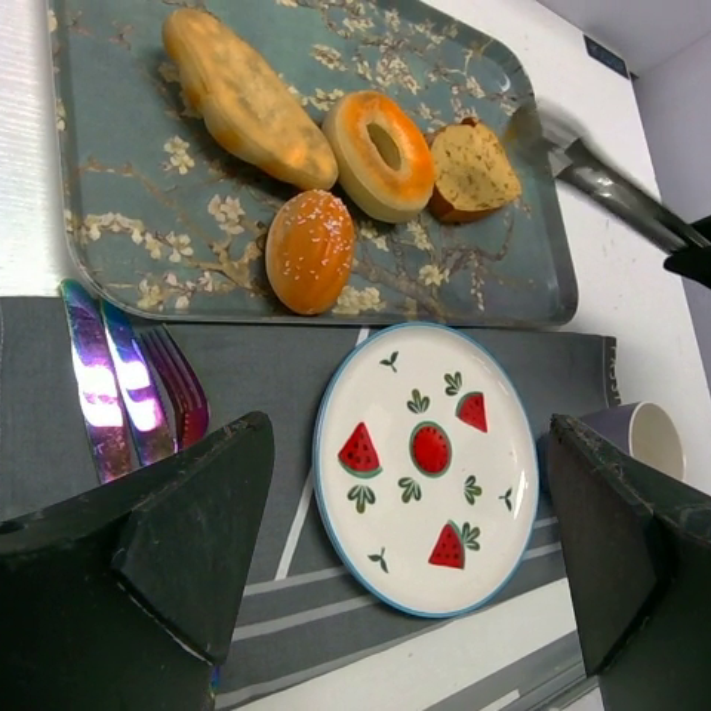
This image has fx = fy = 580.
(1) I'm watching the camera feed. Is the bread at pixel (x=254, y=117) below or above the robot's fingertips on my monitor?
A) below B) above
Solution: B
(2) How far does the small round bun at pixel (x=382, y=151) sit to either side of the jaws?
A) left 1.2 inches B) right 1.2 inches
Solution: A
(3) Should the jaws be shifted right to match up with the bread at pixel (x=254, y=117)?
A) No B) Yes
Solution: A
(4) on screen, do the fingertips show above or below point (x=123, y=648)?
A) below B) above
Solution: B
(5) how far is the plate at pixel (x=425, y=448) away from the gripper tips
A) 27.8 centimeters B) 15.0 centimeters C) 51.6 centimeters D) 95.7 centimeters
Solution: A
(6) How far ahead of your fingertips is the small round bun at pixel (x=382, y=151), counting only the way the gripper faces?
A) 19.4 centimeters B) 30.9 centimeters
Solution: B
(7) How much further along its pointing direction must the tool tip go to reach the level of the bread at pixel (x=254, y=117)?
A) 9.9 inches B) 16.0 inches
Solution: A
